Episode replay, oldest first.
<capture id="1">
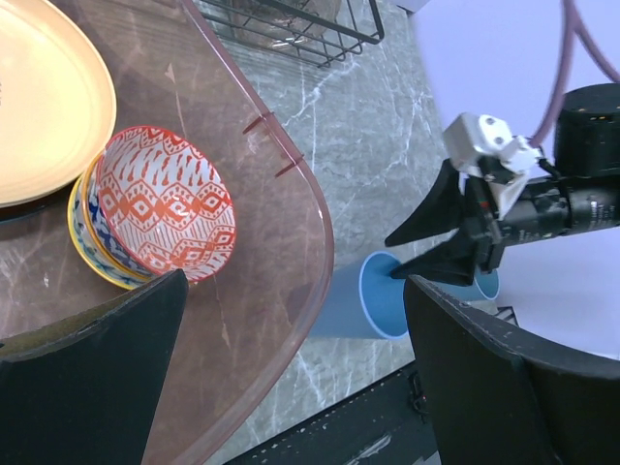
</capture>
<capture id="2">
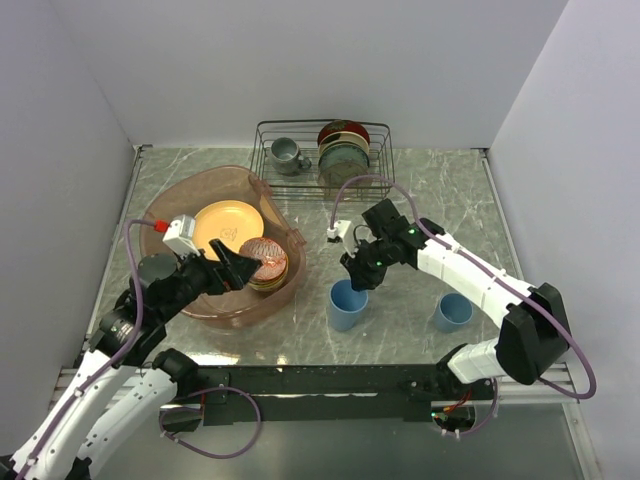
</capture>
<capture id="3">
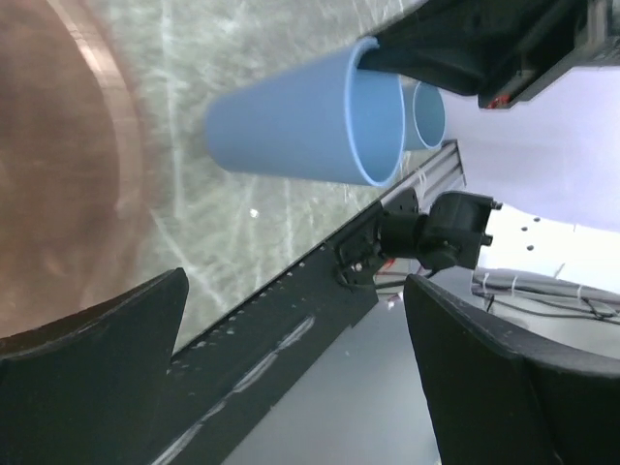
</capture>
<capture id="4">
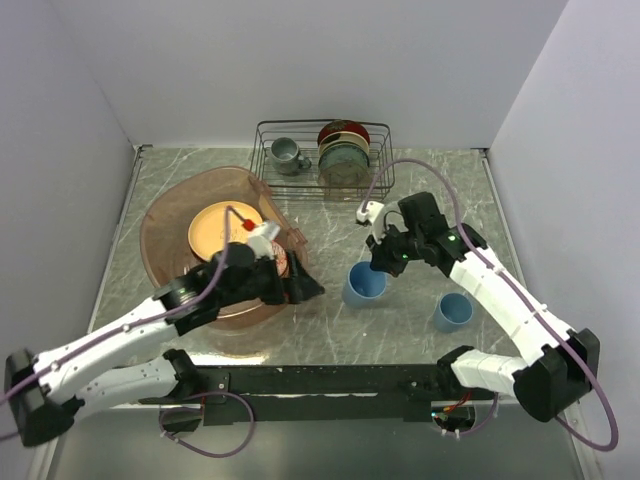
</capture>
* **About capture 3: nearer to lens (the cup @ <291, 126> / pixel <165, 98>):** the cup @ <291, 126>
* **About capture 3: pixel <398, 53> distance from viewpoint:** 8.8 inches
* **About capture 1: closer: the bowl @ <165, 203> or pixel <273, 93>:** the bowl @ <165, 203>
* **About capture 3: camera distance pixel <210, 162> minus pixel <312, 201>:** -3.8 inches
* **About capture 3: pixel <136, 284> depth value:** 12.0 inches
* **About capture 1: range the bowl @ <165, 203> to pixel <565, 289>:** 29.8 inches
